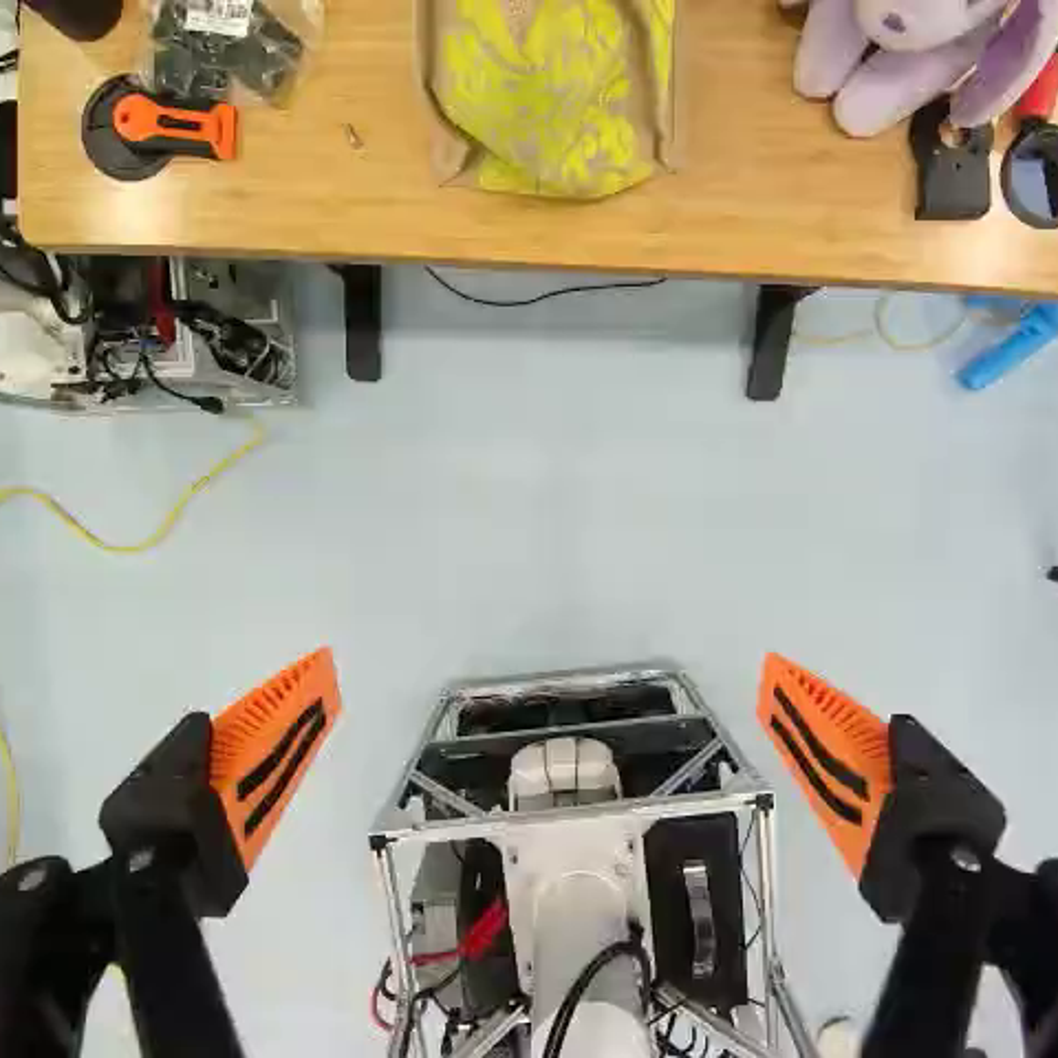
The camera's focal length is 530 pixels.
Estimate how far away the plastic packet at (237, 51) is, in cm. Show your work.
Real span ~ 13.9 cm
Edge pixels: (150, 51), (309, 51)
Span in pixels = 309 - 150 = 159 px
Depth = focal length * real span / span in pixels = 530 * 13.9 / 159 = 46.3 cm
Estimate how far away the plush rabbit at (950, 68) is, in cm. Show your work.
Real span ~ 17.6 cm
Edge pixels: (796, 68), (1041, 68)
Span in pixels = 1041 - 796 = 245 px
Depth = focal length * real span / span in pixels = 530 * 17.6 / 245 = 38.1 cm
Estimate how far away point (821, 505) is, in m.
1.23
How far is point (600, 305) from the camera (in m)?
1.17
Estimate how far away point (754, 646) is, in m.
1.27
